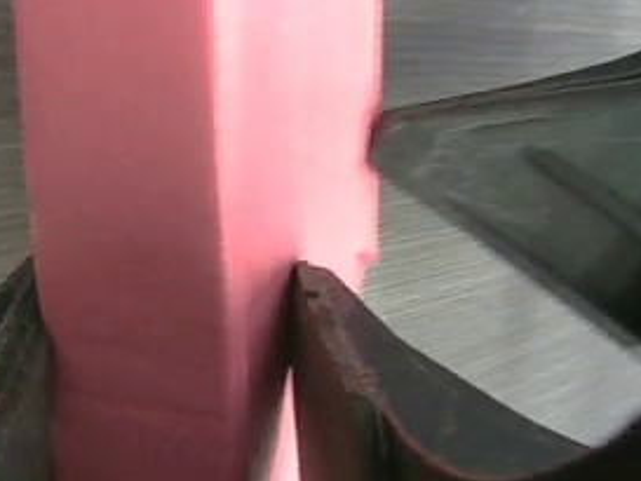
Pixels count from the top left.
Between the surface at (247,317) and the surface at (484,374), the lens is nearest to the surface at (247,317).
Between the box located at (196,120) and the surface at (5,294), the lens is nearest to the box located at (196,120).
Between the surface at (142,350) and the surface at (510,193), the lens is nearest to the surface at (142,350).
